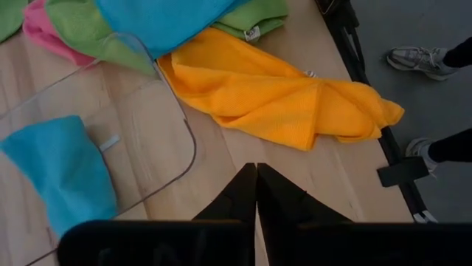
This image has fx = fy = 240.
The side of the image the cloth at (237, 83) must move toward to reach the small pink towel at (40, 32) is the left.
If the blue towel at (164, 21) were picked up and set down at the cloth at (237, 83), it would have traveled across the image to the right.
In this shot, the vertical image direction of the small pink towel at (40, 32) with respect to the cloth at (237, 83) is up.
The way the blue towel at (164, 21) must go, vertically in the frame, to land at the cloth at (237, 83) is down.
